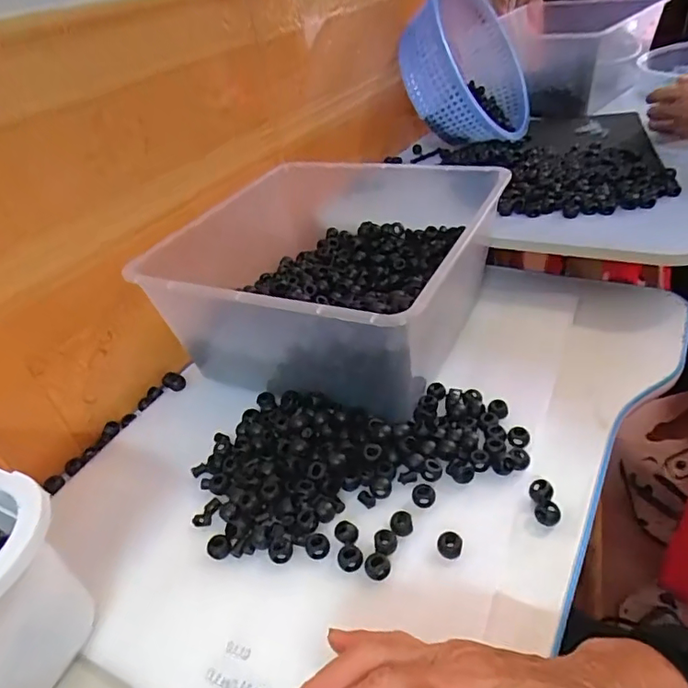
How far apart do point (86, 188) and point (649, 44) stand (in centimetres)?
106.1

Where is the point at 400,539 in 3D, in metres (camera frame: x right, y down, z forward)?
(0.041, 0.143, 0.379)

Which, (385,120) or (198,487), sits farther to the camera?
(385,120)

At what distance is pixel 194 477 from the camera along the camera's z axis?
0.452 m

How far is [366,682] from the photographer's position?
0.245 m

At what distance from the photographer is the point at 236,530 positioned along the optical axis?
399mm

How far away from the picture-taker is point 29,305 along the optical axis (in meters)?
0.547

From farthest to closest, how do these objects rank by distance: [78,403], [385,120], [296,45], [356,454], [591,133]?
1. [385,120]
2. [591,133]
3. [296,45]
4. [78,403]
5. [356,454]

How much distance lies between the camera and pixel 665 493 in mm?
1097

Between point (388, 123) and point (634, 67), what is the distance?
482 mm

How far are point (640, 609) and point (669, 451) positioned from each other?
38.7 cm

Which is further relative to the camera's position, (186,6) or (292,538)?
(186,6)

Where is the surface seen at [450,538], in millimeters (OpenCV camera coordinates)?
(76, 140, 373)

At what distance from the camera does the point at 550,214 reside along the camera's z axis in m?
0.632

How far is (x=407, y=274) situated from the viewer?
1.972 ft

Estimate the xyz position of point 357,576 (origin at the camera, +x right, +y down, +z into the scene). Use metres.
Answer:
(0.009, 0.162, 0.362)

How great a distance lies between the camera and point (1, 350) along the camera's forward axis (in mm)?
517

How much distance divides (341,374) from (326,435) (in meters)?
0.054

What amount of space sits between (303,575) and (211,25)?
21.50 inches

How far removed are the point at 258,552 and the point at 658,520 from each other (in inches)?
38.13

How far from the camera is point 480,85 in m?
0.978

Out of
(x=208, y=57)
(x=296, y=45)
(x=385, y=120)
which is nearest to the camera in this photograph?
(x=208, y=57)

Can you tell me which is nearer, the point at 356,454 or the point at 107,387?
the point at 356,454
